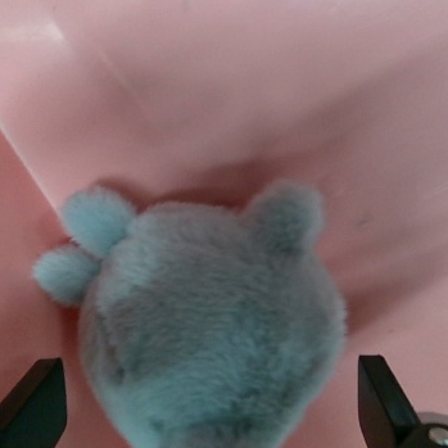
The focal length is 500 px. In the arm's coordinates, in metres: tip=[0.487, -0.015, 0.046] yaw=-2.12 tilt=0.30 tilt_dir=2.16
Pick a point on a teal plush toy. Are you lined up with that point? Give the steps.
Teal plush toy: pixel (211, 326)
Spot straight below the gripper: (211, 365)
Gap right in the image: about 0.002 m
Gap up in the image: about 0.025 m
Image right, in the arm's axes = (cos(yaw), sin(yaw)) = (cos(-2.12), sin(-2.12)) = (-0.522, -0.853)
Image up, in the arm's axes = (-sin(yaw), cos(yaw)) = (0.853, -0.522)
Move = gap right * image right + gap up * image up = 0.002 * (-0.522, -0.853) + 0.025 * (0.853, -0.522) = (0.020, -0.015) m
Target = tip + move = (0.487, -0.015) + (0.020, -0.015) = (0.507, -0.030) m
Distance to move = sqrt(0.020^2 + (-0.015)^2) = 0.025 m
Lined up (within 0.02 m)? 0.025 >= 0.02, so no
